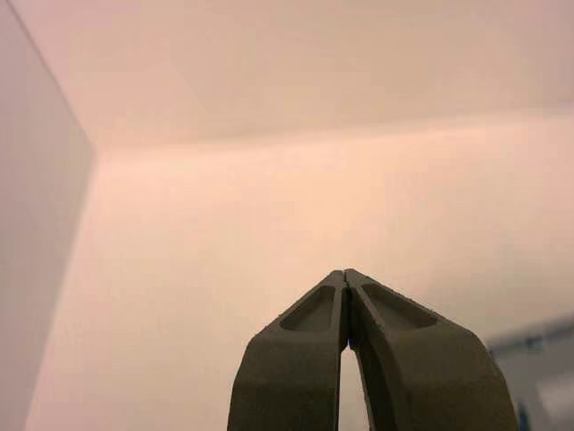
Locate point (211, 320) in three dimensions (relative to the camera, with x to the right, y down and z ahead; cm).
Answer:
(-8.9, 12.4, 46.9)

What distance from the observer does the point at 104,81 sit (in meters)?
0.537

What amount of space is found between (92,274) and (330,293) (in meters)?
0.483

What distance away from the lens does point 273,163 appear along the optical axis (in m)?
0.601

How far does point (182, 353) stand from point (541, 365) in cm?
40.3

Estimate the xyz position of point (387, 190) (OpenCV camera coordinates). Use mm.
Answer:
(148, -36, 557)

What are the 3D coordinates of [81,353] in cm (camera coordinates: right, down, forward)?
(-23.4, 15.8, 46.0)

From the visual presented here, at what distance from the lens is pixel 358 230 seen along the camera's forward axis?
20.60 inches

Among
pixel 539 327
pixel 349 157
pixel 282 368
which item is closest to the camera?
pixel 282 368

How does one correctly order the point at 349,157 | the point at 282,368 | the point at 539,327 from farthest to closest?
1. the point at 349,157
2. the point at 539,327
3. the point at 282,368

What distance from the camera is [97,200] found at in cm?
58.4

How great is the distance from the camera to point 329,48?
1.739 feet

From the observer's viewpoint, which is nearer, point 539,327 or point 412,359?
point 412,359

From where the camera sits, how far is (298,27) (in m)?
0.504

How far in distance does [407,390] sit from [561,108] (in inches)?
29.56

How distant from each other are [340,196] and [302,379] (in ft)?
1.627

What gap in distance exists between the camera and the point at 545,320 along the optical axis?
0.433 meters

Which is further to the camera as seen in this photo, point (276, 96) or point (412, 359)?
point (276, 96)

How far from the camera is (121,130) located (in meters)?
0.602

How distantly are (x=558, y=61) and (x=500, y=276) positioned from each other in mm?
376

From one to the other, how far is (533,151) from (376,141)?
0.814ft

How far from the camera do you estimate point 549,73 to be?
0.592 meters

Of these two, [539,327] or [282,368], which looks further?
[539,327]
